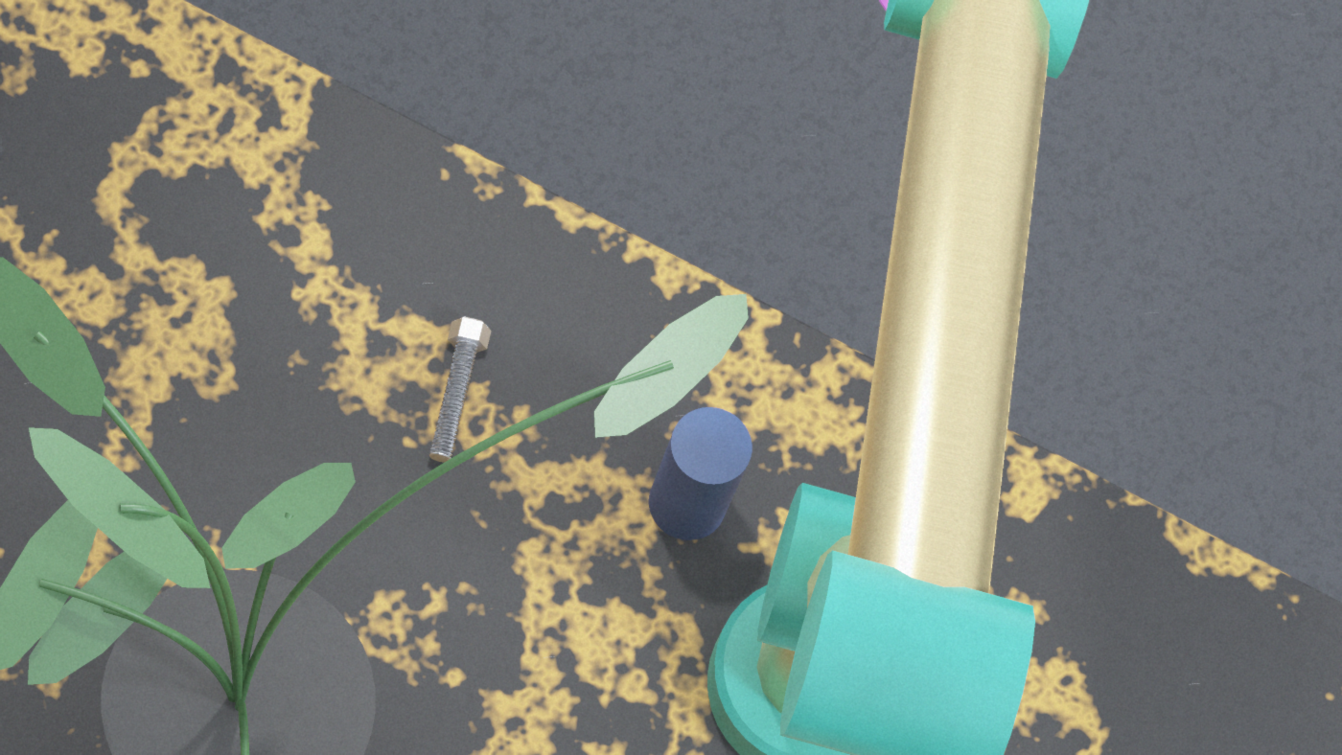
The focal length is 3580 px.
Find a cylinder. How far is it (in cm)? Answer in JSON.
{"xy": [700, 473], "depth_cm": 180.5}
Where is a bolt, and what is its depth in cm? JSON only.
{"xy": [466, 349], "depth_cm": 189.4}
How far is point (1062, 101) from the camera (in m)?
2.938
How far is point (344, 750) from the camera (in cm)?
170.1
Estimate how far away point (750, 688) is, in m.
1.825
